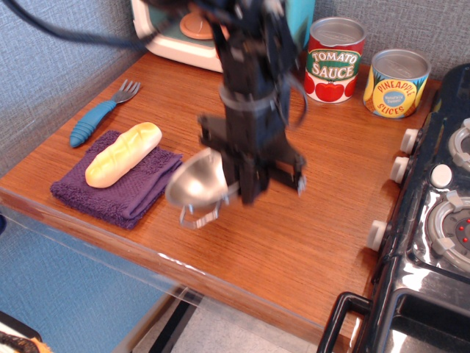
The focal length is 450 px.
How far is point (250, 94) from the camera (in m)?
0.30
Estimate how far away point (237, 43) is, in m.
0.29
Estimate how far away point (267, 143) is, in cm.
34.1
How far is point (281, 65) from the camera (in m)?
0.29
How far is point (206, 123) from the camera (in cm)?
36.0
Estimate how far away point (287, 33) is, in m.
0.28
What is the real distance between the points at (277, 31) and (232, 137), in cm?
9.5
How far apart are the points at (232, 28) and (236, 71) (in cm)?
3.3
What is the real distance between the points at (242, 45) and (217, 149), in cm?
10.8
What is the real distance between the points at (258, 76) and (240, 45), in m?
0.02
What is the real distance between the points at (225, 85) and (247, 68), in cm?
2.7
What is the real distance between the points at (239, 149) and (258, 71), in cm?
7.1
